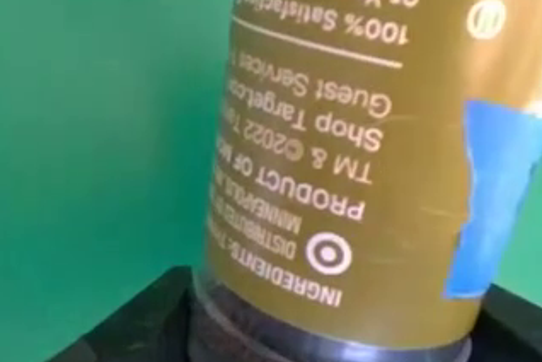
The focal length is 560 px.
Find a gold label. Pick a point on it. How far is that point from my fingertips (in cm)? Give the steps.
Where the fingertips would meet: at (307, 293), depth ~ 10.9 cm
Gold label: at (404, 50), depth ~ 6.6 cm
Forward = object depth - fingertip depth = 6.6 - 10.9 = -4.3 cm
Right of the fingertips ~ 0.8 cm
Down from the fingertips ~ -3.6 cm
Total distance = sqrt(forward**2 + right**2 + down**2) = sqrt((-4.3)**2 + 0.8**2 + (-3.6)**2) = 5.7 cm
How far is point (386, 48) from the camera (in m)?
0.066
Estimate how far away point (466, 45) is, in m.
0.065
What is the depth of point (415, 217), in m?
0.073
